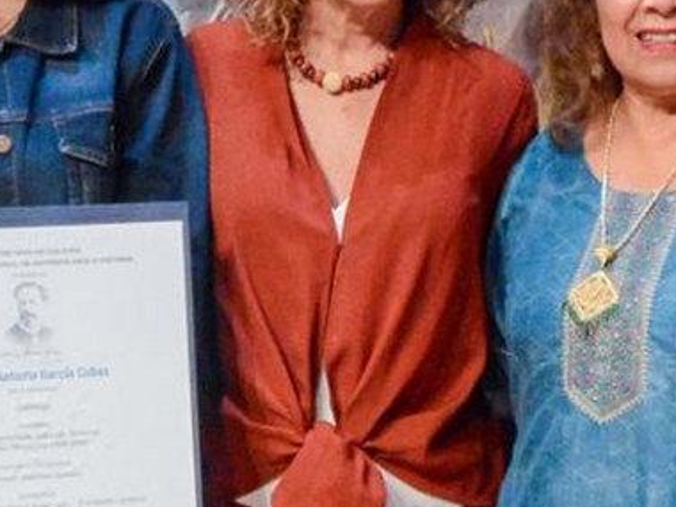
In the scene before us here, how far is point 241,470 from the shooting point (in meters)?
2.36

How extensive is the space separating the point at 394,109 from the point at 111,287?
0.48 meters

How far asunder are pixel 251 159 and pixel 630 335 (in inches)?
19.6

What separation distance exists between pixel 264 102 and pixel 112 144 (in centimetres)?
21

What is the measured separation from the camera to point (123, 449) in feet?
6.85

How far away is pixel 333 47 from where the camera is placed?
8.01 ft

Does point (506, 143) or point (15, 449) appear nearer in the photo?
point (15, 449)

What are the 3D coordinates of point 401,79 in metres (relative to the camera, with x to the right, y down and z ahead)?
(0.08, -0.21, 2.41)

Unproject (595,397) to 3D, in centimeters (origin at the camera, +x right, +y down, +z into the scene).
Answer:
(29, 16, 224)

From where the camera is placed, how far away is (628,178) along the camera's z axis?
7.58 feet

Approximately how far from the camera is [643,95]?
234cm

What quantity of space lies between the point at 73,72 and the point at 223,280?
0.31 meters

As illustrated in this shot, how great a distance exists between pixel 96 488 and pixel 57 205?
311mm

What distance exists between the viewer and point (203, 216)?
2.34m

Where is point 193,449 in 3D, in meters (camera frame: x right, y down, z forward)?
(-0.15, 0.20, 2.10)

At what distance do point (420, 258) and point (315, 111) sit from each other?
0.23 m

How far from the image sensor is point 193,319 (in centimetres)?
213

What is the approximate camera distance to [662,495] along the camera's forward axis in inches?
86.9

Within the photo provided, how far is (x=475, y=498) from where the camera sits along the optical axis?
94.9 inches
